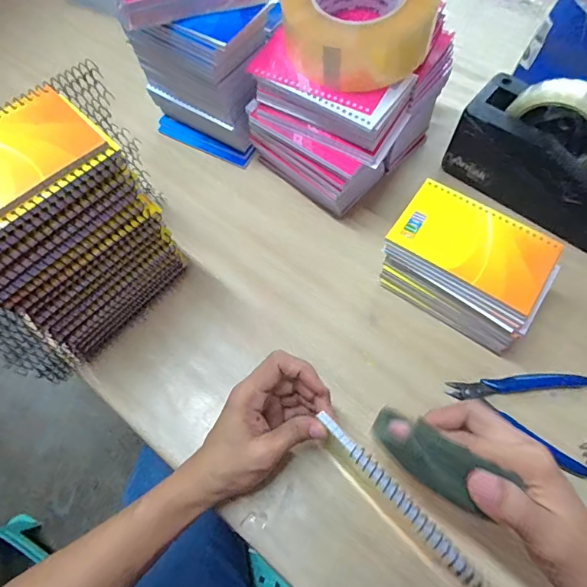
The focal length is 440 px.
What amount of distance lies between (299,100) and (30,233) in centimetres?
27.0

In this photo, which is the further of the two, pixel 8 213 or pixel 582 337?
pixel 582 337

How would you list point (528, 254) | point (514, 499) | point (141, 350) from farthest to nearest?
1. point (141, 350)
2. point (528, 254)
3. point (514, 499)

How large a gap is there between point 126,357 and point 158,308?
5.9cm

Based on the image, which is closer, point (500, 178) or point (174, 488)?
point (174, 488)

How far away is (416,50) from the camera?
0.40 metres

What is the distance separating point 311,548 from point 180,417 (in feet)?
0.53

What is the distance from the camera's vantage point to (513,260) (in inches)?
15.70

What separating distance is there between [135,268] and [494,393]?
36.1 cm

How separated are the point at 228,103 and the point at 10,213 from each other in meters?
0.28

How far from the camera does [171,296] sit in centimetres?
47.6

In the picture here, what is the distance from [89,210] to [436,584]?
1.331 feet

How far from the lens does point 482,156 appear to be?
1.623ft

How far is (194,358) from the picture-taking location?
0.45 metres

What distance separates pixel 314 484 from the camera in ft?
1.33

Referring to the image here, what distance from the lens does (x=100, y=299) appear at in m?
0.40

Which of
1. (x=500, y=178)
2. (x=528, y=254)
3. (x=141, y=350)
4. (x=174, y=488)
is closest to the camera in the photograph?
(x=174, y=488)

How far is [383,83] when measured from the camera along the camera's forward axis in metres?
0.41

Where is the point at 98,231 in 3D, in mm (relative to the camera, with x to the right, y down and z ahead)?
(-158, -50, 349)

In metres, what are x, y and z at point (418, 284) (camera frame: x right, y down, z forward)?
(0.122, -0.010, 0.439)

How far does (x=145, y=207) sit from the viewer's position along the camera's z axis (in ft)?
1.21

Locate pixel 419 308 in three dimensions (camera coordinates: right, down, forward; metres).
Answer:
(0.129, 0.015, 0.459)

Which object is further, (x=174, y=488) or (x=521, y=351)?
(x=521, y=351)
